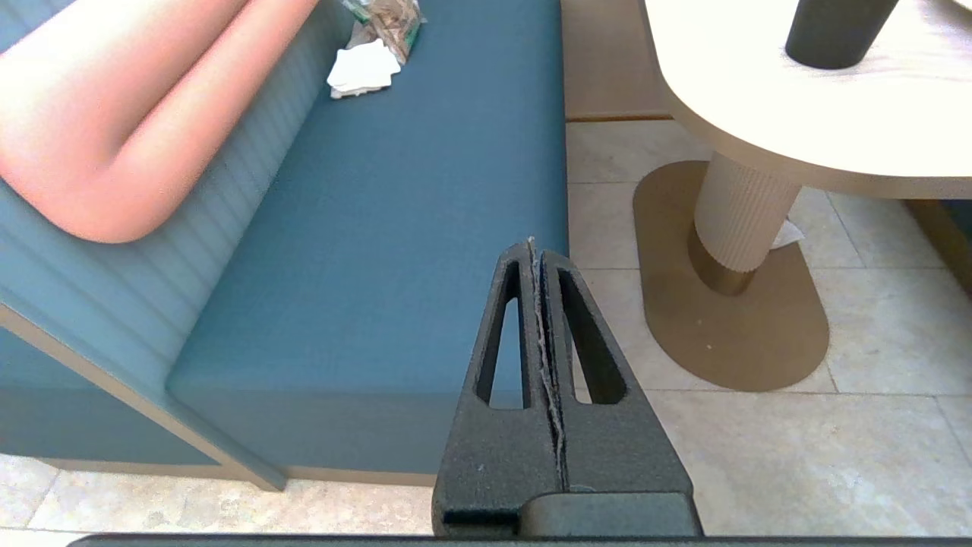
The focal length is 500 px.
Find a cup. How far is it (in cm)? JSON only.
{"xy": [831, 30], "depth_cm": 40.0}
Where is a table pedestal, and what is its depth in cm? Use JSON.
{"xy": [740, 220], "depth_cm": 98.7}
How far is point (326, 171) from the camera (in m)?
0.916
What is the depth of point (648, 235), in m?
1.270
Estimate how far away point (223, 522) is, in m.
0.941
